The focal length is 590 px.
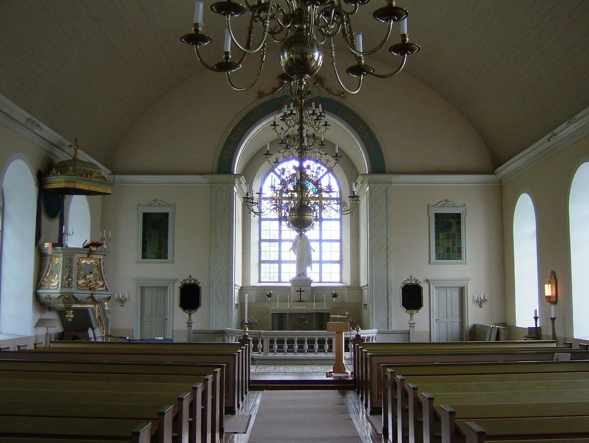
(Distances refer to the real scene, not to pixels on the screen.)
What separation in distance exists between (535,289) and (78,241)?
33.8 feet

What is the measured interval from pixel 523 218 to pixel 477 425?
10.8m

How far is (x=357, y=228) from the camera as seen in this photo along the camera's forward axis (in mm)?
17844

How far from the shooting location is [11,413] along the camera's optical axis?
3930mm

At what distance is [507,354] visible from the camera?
21.8 ft

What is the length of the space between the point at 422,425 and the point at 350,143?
41.0 feet

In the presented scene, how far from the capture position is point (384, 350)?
802cm

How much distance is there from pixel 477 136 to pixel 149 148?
8013 millimetres

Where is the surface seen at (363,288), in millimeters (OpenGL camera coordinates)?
(1930, -1862, -16328)

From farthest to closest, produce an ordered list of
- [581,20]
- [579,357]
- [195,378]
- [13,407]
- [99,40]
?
[99,40]
[581,20]
[579,357]
[195,378]
[13,407]

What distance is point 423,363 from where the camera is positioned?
248 inches

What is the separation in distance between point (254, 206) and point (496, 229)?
7.35 metres

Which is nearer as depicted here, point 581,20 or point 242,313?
point 581,20

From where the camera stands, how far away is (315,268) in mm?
18344

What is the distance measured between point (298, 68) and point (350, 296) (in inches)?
517

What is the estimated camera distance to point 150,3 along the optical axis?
10.7 m

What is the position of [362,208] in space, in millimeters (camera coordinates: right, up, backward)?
(1914, 371, -16469)

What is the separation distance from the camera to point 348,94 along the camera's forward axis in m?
14.5

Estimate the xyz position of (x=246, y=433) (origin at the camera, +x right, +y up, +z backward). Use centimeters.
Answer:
(-48, -214, -595)

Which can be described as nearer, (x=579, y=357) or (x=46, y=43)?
(x=579, y=357)

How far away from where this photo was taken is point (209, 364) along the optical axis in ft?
19.1

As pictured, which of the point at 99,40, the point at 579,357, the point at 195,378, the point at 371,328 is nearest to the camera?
the point at 195,378

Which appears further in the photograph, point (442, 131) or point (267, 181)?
point (267, 181)
